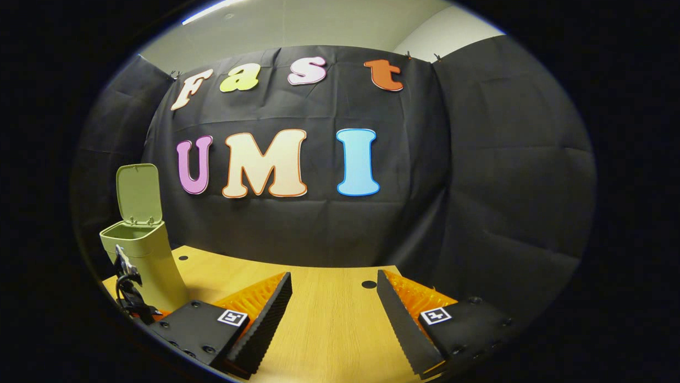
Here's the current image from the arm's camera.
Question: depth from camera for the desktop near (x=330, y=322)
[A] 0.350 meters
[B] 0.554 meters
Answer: A

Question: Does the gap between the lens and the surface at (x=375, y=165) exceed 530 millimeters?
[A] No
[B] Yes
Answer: B

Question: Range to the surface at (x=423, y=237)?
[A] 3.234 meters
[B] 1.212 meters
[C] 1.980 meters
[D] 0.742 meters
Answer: D

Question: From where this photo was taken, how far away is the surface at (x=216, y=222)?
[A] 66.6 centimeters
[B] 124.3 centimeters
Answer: A

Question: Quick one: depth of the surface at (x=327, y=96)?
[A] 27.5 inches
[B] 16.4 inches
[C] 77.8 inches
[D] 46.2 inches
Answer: A

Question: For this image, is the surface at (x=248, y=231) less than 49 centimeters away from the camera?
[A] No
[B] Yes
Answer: A

